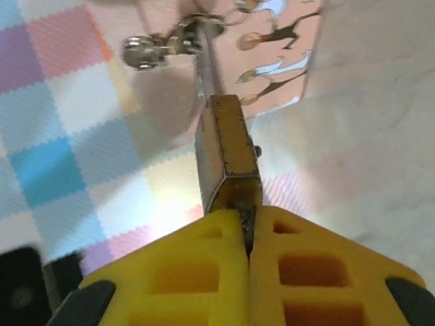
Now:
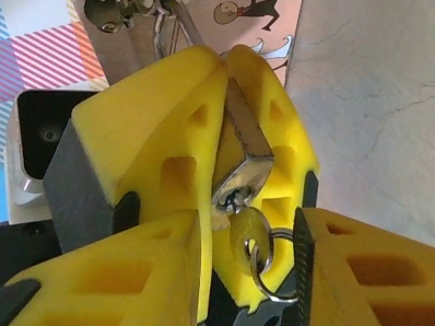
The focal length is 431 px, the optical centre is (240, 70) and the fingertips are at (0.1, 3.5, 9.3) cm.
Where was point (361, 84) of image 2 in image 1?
[392, 46]
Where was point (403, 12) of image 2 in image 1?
out of view
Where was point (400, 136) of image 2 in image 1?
out of view
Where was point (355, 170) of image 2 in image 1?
[385, 138]
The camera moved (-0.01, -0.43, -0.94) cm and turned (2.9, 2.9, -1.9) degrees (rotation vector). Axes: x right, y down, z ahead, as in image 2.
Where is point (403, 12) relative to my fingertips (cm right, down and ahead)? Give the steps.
Same point in image 1: out of view, so can't triangulate
Estimated depth ≈ 11.5 cm
Right of the camera = (x - centre x) * depth / focal length = (403 - 240) * 11.5 / 431 = 4.3 cm
Down from the camera = (y - centre y) * depth / focal length = (12 - 70) * 11.5 / 431 = -1.5 cm
From the fingertips = (right, down, depth) - fingertips = (4.3, -1.5, 11.5) - (0.1, 3.5, 9.3) = (4.2, -5.0, 2.2) cm
Between the fingers? no
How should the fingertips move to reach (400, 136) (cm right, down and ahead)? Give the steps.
Same point in image 1: out of view, so can't triangulate
Estimated depth ≈ 13.3 cm
Right of the camera = (x - centre x) * depth / focal length = (400 - 240) * 13.3 / 431 = 4.9 cm
Down from the camera = (y - centre y) * depth / focal length = (136 - 70) * 13.3 / 431 = 2.0 cm
From the fingertips = (right, down, depth) - fingertips = (4.9, 2.0, 13.3) - (0.1, 3.5, 9.3) = (4.8, -1.5, 4.0) cm
Between the fingers? no
